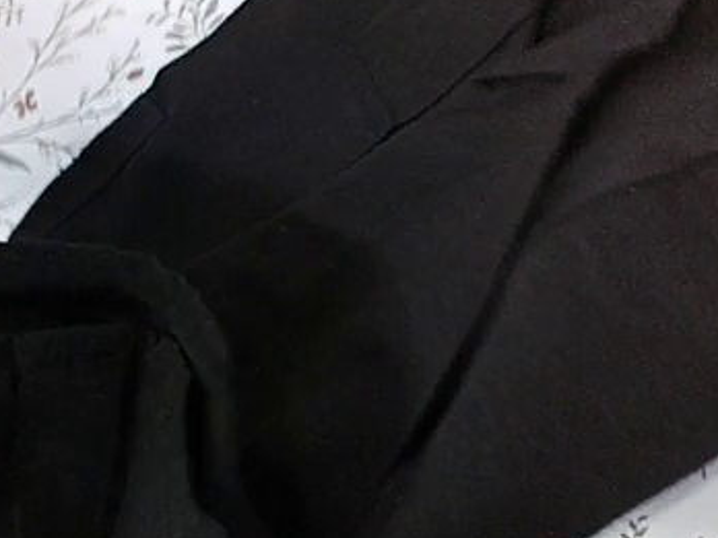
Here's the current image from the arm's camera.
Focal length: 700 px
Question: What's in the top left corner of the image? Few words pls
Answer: white surface with a leaf/branch print

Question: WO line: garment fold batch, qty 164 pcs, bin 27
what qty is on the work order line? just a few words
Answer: 164 pcs

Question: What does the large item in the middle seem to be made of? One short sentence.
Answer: It seems to be made of woven fabric.

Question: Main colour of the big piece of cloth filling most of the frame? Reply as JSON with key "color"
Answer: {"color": "black"}

Question: Check: the point seen at (x=465, y=231) nearer than 0.11 m to camera? Return a boolean.
Answer: false

